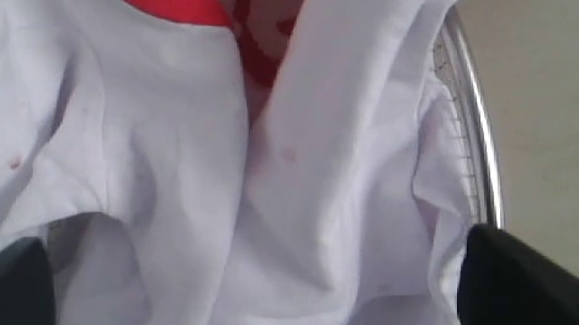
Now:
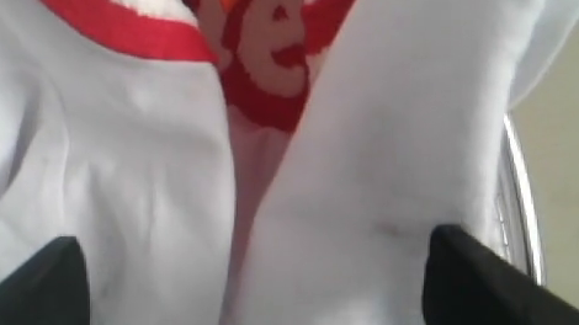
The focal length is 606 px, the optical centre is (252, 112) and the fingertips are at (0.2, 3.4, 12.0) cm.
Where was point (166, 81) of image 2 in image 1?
[193, 43]
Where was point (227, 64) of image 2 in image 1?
[239, 33]
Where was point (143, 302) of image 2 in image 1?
[170, 226]
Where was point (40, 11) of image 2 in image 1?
out of view
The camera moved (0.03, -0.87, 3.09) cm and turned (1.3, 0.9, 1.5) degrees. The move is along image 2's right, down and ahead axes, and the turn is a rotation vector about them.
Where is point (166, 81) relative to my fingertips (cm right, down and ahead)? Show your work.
In image 1: (193, 43)
Lens distortion: small
With the camera's turn undone = (193, 43) rotated by (-1.3, -0.9, -1.5) degrees = (182, 58)
Disparity in y = 58 - 81 = -23 px
Pixels from centre = 58 - 112 = -54 px
Depth = (focal length * move down - pixels from centre * move ahead) / disparity = (606 * (-0.87) - (-54) * 3.09) / (-23) = (-527.22 - (-166.86)) / (-23) = -360.36 / (-23) = 15.7 cm
Right of the camera = (x - centre x) * depth / focal length = (166 - 252) * 15.7 / 606 = -2.2 cm
Down from the camera = (y - centre y) * depth / focal length = (81 - 112) * 15.7 / 606 = -0.8 cm
Offset = (right, down, depth) - fingertips = (-2.2, -0.8, 15.7) - (0.2, 3.4, 12.0) = (-2.4, -4.2, 3.7) cm
Between the fingers? no
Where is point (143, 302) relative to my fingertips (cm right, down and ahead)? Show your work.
In image 1: (170, 226)
Lens distortion: small
With the camera's turn undone = (170, 226) rotated by (-1.3, -0.9, -1.5) degrees = (163, 243)
Disparity in y = 243 - 302 = -59 px
Pixels from centre = 243 - 112 = 131 px
Depth = (focal length * move down - pixels from centre * move ahead) / disparity = (606 * (-0.87) - 131 * 3.09) / (-59) = (-527.22 - 404.79) / (-59) = -932.01 / (-59) = 15.8 cm
Right of the camera = (x - centre x) * depth / focal length = (143 - 252) * 15.8 / 606 = -2.8 cm
Down from the camera = (y - centre y) * depth / focal length = (302 - 112) * 15.8 / 606 = 5.0 cm
Offset = (right, down, depth) - fingertips = (-2.8, 5.0, 15.8) - (0.2, 3.4, 12.0) = (-3.0, 1.6, 3.8) cm
Between the fingers? no
